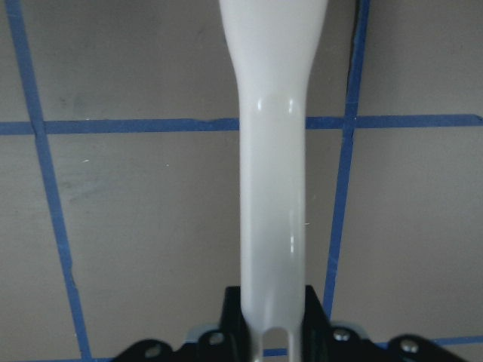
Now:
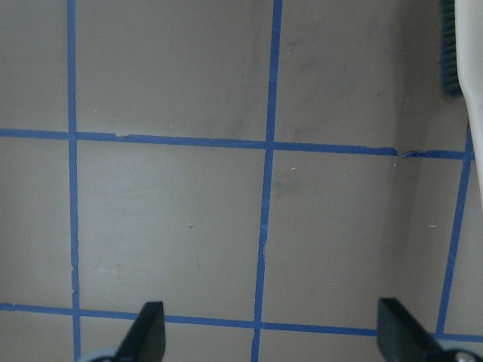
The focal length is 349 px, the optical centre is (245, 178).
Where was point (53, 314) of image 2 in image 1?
out of view
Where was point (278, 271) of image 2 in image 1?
[99, 299]
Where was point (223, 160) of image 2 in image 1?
out of view
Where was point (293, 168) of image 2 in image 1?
[85, 160]
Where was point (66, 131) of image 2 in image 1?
out of view
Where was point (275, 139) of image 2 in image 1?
[46, 118]
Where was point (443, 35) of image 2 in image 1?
out of view
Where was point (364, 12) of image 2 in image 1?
out of view
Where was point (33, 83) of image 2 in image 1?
out of view
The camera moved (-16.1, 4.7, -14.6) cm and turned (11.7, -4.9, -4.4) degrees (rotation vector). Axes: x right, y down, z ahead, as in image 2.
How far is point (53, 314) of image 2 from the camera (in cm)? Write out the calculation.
Match in image 1: out of view, so can't triangulate
Estimated depth ≈ 47.4 cm
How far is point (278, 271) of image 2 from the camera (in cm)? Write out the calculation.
Match in image 1: (99, 299)
Lens distortion: small
With the camera's turn undone = (99, 299) rotated by (-11.7, 4.9, 4.4) degrees = (109, 368)
Disparity in x = 109 − 278 = -169 px
Pixels from centre = 109 − 245 = -136 px
Depth = (focal length × move right − pixels from centre × move ahead) / disparity = (349 × (-16.1) − (-136) × (-14.6)) / (-169) = (-5618.9 − 1985.6) / (-169) = -7604.5 / (-169) = 45.0 cm
